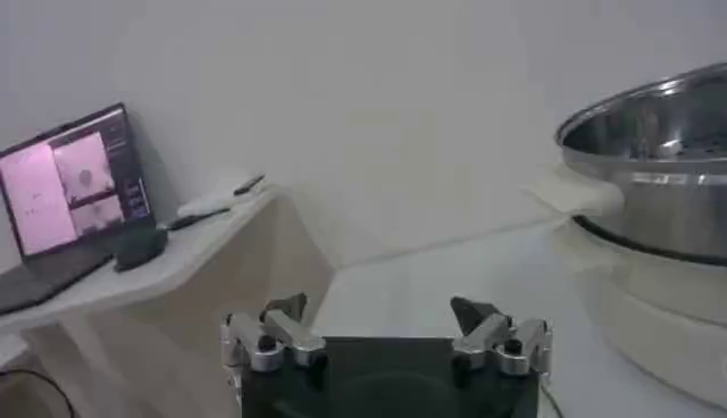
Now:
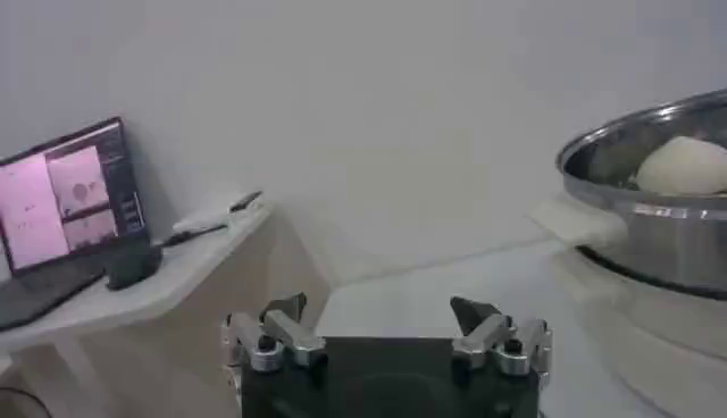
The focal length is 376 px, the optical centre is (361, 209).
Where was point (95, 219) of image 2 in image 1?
[102, 205]
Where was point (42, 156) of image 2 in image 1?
[47, 144]
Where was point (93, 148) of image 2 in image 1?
[97, 134]
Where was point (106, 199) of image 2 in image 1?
[112, 185]
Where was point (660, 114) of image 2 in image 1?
[661, 88]
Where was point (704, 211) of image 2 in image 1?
[702, 176]
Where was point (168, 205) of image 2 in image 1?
[173, 189]
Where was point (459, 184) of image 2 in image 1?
[461, 165]
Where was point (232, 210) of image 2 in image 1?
[235, 194]
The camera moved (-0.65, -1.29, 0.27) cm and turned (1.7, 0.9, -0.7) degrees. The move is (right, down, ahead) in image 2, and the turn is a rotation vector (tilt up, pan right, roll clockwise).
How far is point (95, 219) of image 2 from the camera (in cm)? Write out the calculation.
In image 1: (102, 205)
Lens distortion: small
With the camera's turn undone = (102, 205) rotated by (-1.7, -0.9, 0.7) degrees = (93, 213)
Disparity in y = 213 - 219 = -6 px, too small to triangulate
Depth by eye: about 73.4 cm
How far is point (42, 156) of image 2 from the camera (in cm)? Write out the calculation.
In image 1: (47, 144)
Lens distortion: small
With the camera's turn undone = (47, 144) rotated by (-1.7, -0.9, 0.7) degrees = (39, 151)
Disparity in y = 151 - 156 = -5 px, too small to triangulate
Depth by eye: about 75.2 cm
